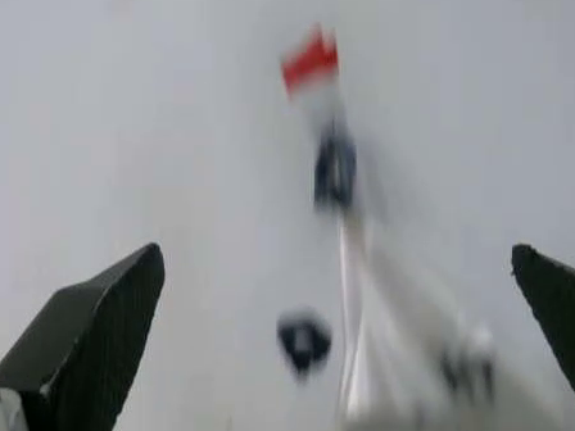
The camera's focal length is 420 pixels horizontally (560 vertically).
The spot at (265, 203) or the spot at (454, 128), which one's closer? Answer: spot at (454, 128)
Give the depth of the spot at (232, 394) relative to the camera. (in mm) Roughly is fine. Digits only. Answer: 503
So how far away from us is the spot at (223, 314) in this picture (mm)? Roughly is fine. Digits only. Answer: 497
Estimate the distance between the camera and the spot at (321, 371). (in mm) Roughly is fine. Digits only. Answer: 441
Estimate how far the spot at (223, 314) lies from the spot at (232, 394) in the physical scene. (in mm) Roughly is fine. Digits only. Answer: 76
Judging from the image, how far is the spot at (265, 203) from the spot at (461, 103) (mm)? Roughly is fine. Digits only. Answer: 207
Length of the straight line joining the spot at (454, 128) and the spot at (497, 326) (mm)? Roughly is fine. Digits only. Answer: 132
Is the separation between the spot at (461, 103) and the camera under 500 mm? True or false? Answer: True
